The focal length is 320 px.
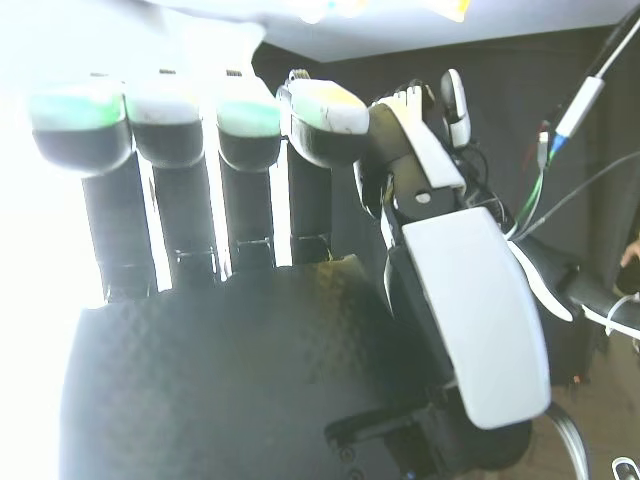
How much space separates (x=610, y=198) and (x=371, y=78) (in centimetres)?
94.3

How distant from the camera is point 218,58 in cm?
47.4

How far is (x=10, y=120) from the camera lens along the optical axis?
31.7cm

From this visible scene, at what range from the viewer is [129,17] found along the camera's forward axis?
14.71 inches

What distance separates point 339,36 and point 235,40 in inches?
8.84

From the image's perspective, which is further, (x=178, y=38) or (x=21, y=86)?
(x=178, y=38)

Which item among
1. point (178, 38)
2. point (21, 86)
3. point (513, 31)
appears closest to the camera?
point (21, 86)

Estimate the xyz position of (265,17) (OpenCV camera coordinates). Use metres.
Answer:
(-0.088, -0.376, 0.482)

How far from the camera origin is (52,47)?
1.061ft

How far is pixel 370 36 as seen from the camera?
60.8cm

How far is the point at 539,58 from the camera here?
68.3 centimetres

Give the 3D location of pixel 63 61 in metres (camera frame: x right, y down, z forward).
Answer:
(-0.292, -0.222, 0.337)

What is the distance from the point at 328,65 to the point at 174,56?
45.2 cm

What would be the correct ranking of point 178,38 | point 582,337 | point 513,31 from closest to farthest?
point 178,38
point 513,31
point 582,337

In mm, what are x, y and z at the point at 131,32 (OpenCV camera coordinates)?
(-240, -284, 381)

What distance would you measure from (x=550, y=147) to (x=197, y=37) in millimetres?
667

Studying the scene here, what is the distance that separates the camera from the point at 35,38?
309 millimetres

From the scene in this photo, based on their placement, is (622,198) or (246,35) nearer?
(246,35)

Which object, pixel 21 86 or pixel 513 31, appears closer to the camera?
pixel 21 86

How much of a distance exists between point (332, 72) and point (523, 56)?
44.1 centimetres

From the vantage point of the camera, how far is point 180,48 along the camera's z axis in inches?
17.24

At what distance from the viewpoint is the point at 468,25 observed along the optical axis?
1.886 feet

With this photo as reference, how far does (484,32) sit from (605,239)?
0.928 meters
